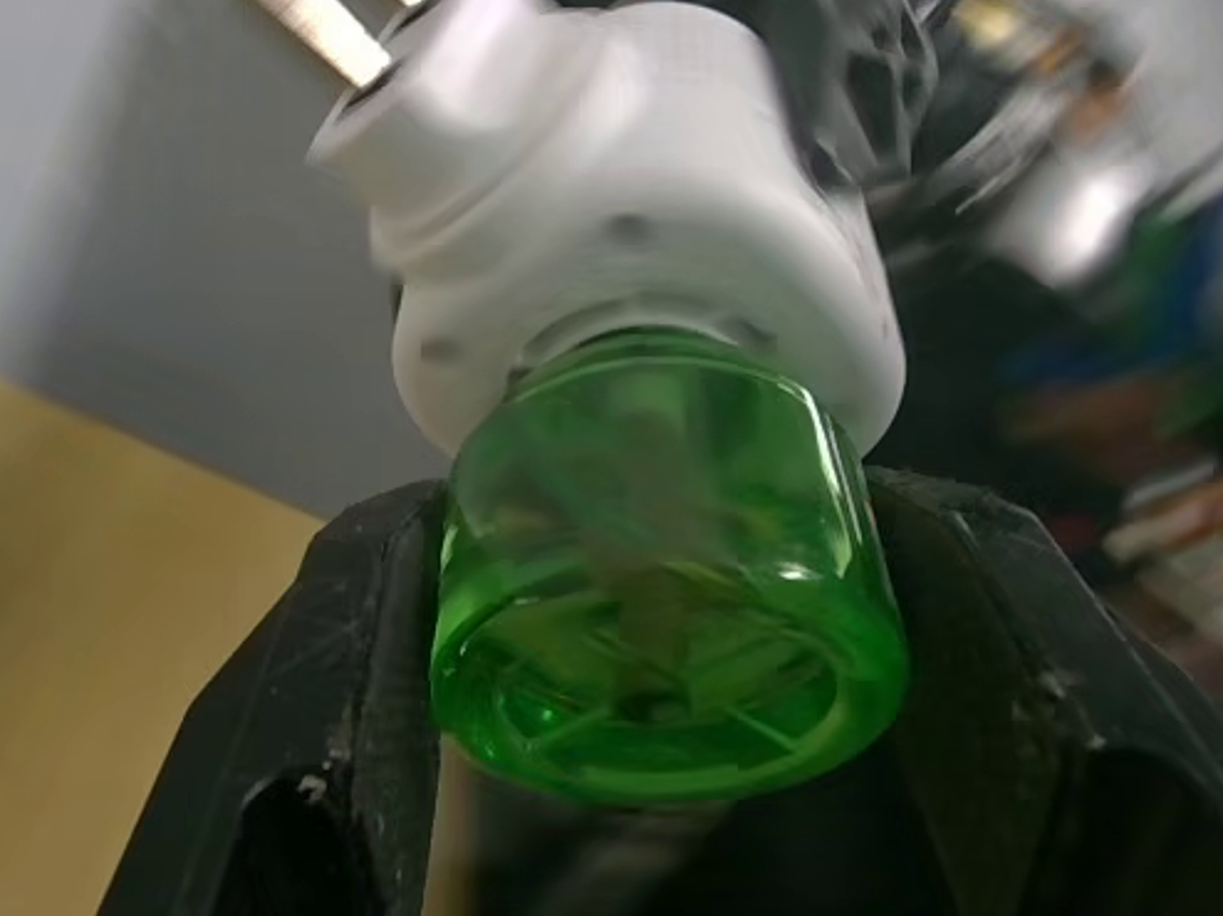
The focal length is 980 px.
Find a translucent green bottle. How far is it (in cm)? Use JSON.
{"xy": [654, 595], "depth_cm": 7.9}
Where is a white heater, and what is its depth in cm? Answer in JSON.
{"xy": [605, 194], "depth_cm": 9.4}
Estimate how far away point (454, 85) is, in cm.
9.8
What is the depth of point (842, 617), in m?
0.076
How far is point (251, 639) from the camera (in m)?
0.073
